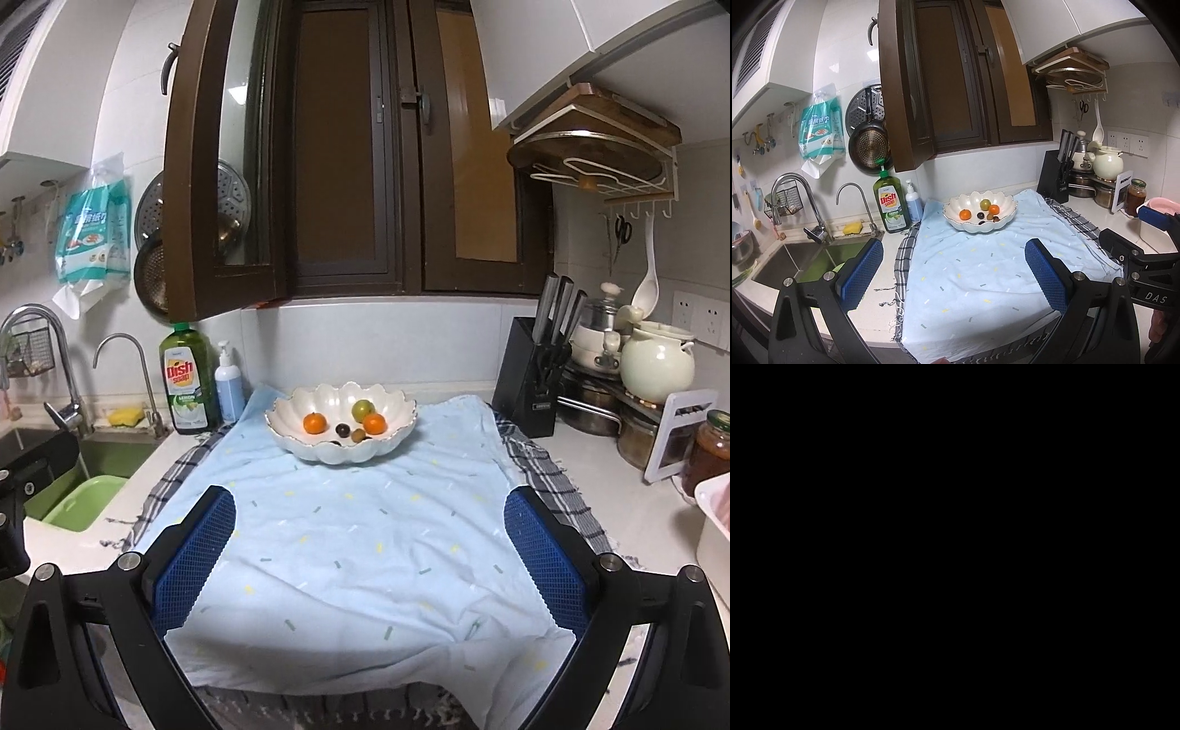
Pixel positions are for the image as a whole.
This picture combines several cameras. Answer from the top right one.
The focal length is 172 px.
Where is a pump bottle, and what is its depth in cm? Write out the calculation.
Position in the image: (913, 203)
Edge pixels: (908, 179), (918, 222)
Span in the image = √((918 - 908)² + (222 - 179)²) = 44 px
True span ≈ 18.3 cm
Depth = focal length × true span / span in the image = 172 × 18.3 / 44 = 71.5 cm
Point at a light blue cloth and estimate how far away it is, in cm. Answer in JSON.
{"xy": [972, 273], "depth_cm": 41.1}
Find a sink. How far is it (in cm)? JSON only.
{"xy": [813, 257], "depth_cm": 53.0}
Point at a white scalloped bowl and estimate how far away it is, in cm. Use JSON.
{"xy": [972, 225], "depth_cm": 53.3}
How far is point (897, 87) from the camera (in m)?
0.37
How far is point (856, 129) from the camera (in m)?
0.60
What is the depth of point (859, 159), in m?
0.63
